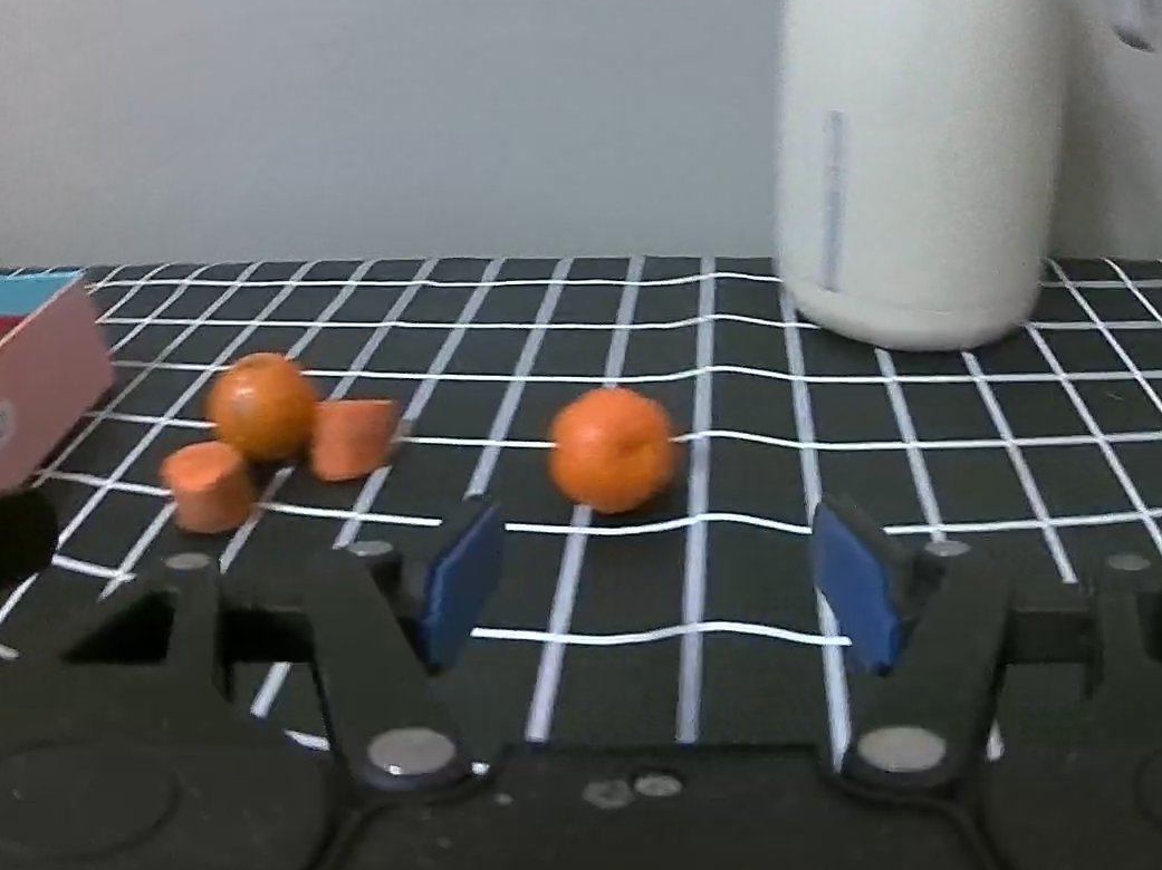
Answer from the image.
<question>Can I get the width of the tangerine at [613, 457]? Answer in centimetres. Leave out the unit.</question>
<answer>3.9</answer>
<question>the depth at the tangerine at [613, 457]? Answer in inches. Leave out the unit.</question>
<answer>9.8</answer>
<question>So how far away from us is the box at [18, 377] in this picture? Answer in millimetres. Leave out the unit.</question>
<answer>264</answer>
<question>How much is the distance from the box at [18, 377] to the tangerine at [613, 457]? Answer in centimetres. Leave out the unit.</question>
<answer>24.8</answer>
